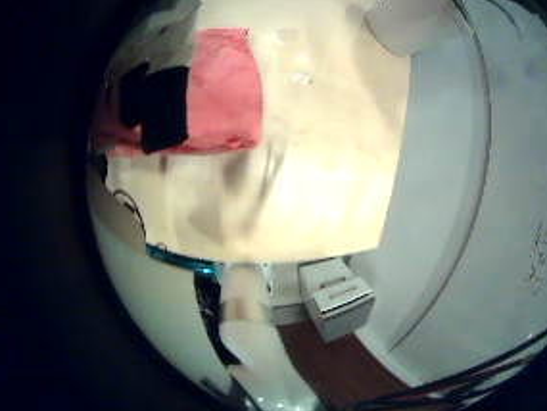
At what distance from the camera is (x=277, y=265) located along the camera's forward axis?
1.269 metres

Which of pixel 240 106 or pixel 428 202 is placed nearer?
pixel 240 106

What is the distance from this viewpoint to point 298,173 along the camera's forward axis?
250 mm

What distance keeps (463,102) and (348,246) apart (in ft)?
2.698

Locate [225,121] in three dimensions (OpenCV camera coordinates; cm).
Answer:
(-8.5, -12.0, 21.4)

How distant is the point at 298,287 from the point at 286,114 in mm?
1510

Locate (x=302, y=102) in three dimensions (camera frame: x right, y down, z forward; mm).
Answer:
(34, -169, 204)

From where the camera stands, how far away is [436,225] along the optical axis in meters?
0.392

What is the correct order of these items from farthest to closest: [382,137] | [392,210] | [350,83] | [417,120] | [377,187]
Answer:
[392,210] → [417,120] → [377,187] → [382,137] → [350,83]

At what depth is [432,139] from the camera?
34.1cm

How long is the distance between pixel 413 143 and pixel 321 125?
71.3cm

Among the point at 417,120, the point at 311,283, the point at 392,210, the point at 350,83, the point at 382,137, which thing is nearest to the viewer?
the point at 350,83

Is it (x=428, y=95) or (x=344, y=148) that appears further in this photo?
(x=428, y=95)

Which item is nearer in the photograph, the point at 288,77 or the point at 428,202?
the point at 288,77

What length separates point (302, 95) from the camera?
0.199m

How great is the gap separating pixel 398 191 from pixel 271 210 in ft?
2.563

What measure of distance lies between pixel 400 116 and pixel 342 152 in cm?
19.5

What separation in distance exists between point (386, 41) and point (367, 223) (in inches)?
18.05

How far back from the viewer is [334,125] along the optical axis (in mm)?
217

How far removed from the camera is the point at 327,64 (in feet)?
0.564

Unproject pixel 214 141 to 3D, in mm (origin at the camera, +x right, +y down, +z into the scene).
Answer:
(-98, -89, 218)

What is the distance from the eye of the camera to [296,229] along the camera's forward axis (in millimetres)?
291

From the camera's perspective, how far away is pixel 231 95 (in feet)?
0.643
